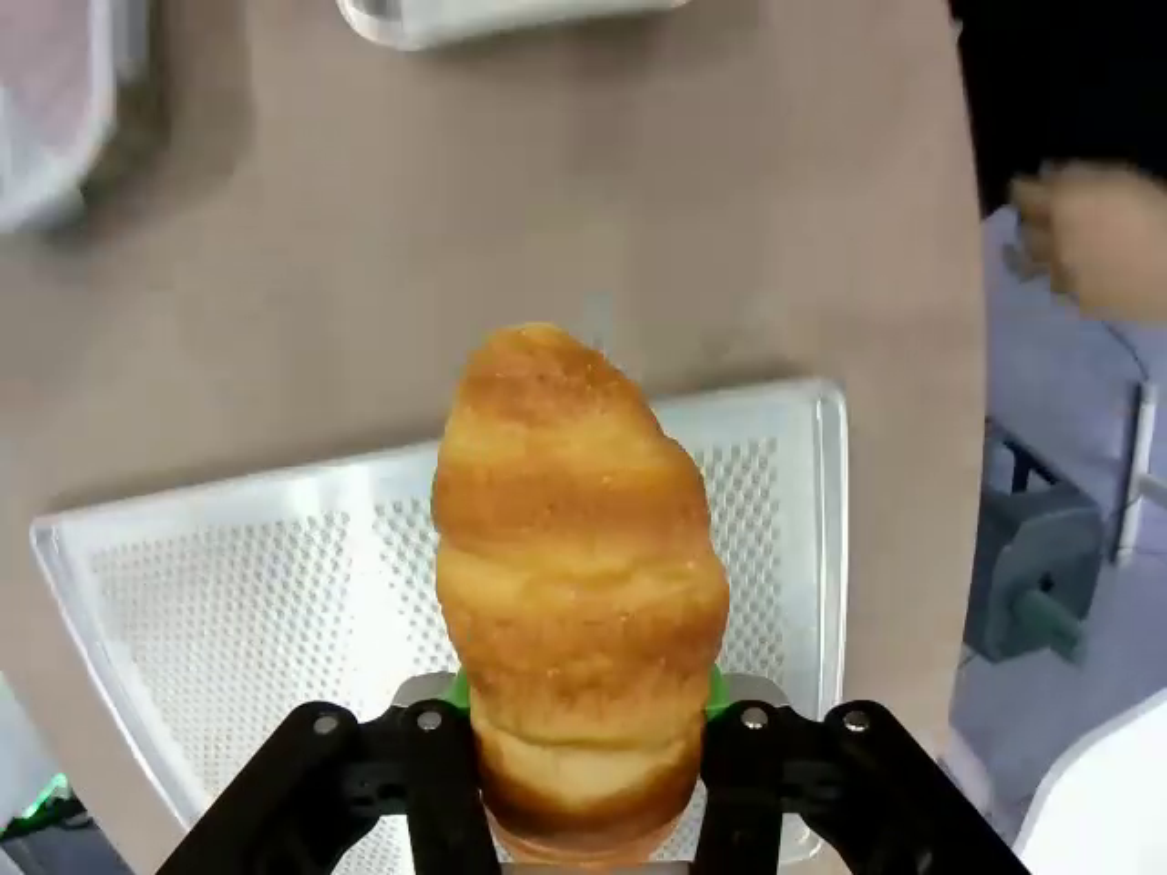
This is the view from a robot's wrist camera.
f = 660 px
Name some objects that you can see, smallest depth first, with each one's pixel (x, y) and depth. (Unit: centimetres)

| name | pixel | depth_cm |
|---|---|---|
| perforated metal tray | [201, 617] | 28.5 |
| dark gray metal machine | [1042, 544] | 84.9 |

